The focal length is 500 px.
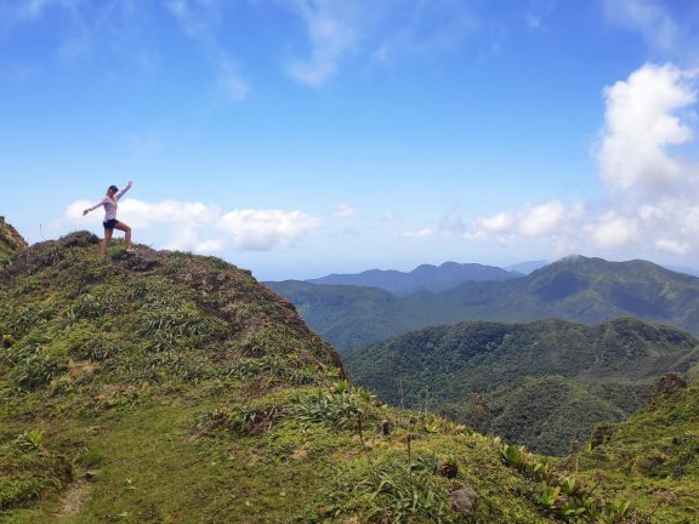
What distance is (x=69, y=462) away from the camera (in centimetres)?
1015

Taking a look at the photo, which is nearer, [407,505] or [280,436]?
[407,505]

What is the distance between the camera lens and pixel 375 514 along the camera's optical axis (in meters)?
7.08

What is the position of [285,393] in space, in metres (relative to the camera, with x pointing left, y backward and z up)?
(1.59, -12.39, -3.27)

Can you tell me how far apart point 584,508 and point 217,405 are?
329 inches

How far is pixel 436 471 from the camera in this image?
26.5ft

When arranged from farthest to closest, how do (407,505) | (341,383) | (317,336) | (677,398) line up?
1. (677,398)
2. (317,336)
3. (341,383)
4. (407,505)

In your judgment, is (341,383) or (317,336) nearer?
(341,383)

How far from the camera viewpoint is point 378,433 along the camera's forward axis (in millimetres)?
10059

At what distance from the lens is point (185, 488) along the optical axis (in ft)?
29.7

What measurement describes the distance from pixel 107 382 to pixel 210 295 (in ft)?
21.0

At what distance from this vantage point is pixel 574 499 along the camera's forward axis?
27.6ft

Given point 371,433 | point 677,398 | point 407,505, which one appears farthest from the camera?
point 677,398

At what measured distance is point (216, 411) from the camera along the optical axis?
11.8 m

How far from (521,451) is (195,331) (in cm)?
1146

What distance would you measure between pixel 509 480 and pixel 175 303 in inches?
541

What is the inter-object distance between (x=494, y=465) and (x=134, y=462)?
7.18 metres

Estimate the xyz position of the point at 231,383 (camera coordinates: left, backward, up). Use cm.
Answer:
(328, -1380, -338)

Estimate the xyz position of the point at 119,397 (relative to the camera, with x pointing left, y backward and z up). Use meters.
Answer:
(6.21, -13.42, -3.66)

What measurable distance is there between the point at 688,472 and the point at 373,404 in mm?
20226

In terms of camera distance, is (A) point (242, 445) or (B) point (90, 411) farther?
(B) point (90, 411)

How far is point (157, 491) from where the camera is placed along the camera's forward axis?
9.02 meters

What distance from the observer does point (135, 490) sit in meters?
9.17
